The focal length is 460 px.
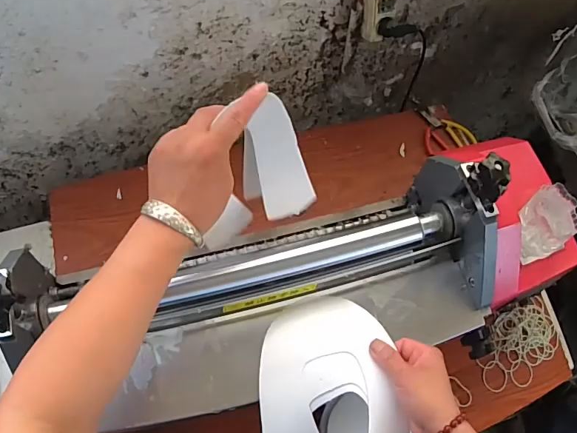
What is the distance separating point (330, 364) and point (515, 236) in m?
0.27

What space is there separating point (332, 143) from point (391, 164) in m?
0.12

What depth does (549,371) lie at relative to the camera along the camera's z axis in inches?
26.88

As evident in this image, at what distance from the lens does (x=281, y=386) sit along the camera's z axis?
1.433 feet

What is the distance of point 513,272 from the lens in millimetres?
519

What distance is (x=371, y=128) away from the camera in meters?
0.88

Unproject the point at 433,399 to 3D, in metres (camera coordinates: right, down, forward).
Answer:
(0.144, 0.172, 0.395)

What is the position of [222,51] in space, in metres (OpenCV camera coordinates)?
(-0.109, -0.286, 0.744)

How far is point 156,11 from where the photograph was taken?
61.7cm

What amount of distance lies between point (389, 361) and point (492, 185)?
0.21 m

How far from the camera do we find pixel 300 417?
432 mm

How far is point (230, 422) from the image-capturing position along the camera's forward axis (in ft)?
1.95

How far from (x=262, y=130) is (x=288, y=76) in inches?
16.30

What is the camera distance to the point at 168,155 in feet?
1.25

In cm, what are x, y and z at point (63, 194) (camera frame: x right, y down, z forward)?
(-40.0, -3.9, 74.3)

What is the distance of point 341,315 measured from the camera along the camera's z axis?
0.48 m

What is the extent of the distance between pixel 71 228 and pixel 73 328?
44.6cm
